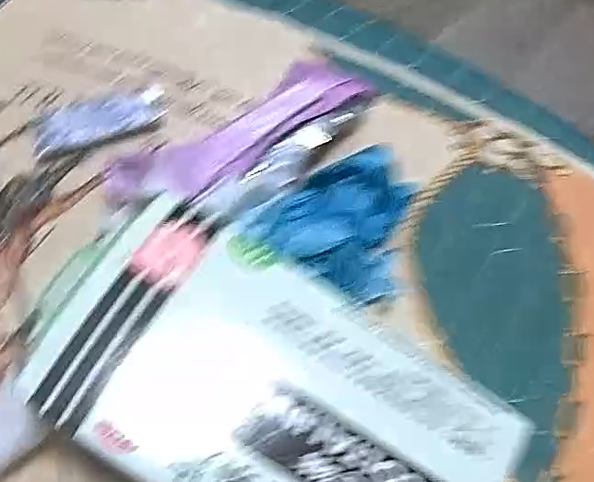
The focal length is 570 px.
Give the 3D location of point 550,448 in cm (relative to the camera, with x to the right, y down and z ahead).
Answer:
(8.5, 6.6, 16.6)

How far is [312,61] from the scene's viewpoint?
0.273 m

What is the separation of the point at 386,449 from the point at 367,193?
8.9cm

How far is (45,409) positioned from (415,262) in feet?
0.456

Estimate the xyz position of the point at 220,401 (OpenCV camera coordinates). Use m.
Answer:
(-0.019, 0.039, 0.135)

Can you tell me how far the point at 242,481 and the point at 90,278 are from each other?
6.5 centimetres

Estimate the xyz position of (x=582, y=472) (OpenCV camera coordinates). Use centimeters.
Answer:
(9.7, 7.4, 16.1)

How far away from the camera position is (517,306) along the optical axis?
7.83 inches

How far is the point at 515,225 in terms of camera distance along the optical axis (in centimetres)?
22.2

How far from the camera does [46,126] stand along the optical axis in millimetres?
236

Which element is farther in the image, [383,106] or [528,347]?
[383,106]

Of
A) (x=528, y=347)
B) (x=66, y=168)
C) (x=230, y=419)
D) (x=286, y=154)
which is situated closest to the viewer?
(x=230, y=419)

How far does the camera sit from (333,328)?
0.149 metres

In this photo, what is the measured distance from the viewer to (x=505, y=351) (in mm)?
188

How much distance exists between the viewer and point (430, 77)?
0.894ft

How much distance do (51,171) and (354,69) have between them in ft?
0.486

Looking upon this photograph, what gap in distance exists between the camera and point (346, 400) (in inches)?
5.54

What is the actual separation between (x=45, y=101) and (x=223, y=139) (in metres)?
0.116

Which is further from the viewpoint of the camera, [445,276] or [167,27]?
[167,27]

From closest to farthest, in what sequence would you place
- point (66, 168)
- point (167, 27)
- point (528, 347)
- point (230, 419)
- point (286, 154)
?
1. point (230, 419)
2. point (528, 347)
3. point (286, 154)
4. point (66, 168)
5. point (167, 27)

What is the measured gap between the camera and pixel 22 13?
0.304 meters

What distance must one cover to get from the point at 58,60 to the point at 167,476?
0.236 meters

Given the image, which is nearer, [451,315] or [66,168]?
[451,315]
